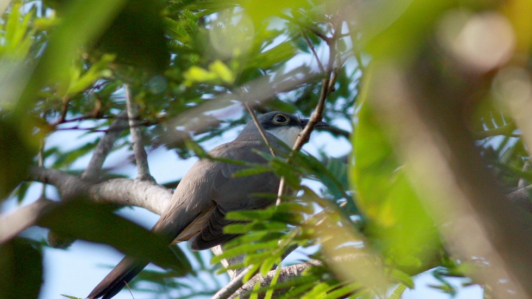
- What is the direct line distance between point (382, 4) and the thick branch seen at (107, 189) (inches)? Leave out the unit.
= 20.7
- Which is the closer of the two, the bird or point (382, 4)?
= point (382, 4)
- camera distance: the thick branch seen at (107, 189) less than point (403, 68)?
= Nope.
